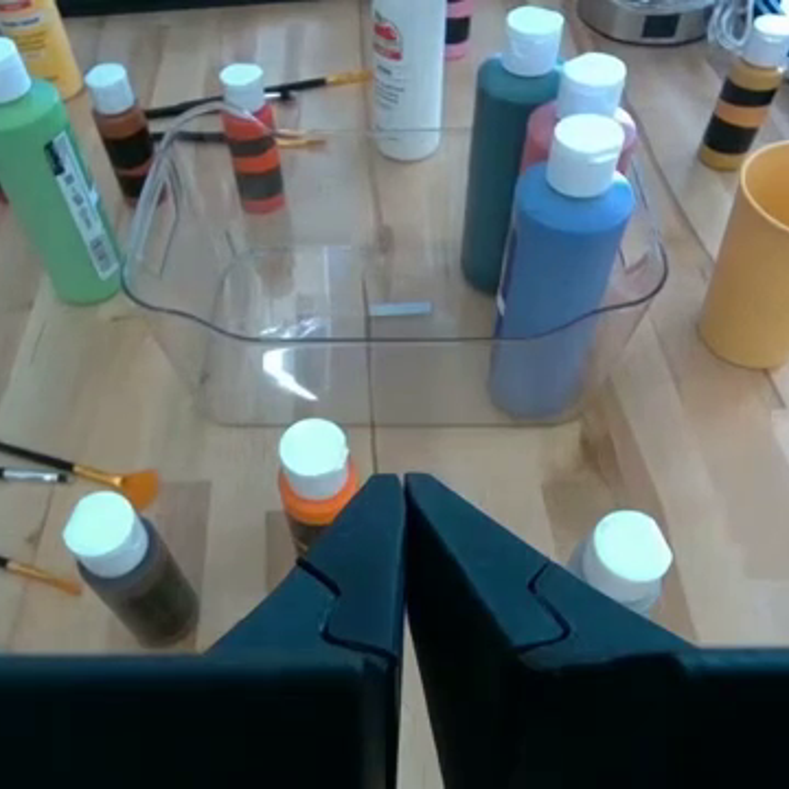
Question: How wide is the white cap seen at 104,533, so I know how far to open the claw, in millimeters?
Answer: That'd be about 31 millimeters.

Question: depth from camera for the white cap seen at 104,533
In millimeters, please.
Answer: Somewhere near 262 millimeters.

